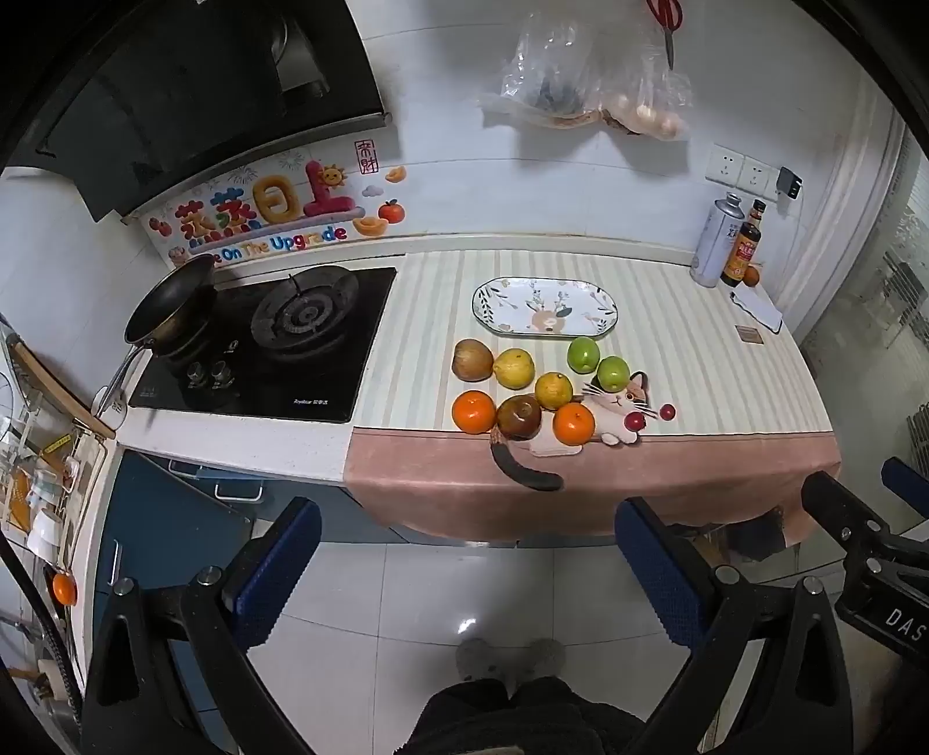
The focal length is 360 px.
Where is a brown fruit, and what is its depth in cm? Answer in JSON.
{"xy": [472, 363], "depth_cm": 55.7}
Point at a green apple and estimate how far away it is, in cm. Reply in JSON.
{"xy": [582, 352], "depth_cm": 56.0}
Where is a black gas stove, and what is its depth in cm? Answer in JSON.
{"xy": [282, 349], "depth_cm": 62.2}
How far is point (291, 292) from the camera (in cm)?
72.5
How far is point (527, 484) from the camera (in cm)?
49.0
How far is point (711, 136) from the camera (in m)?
0.46
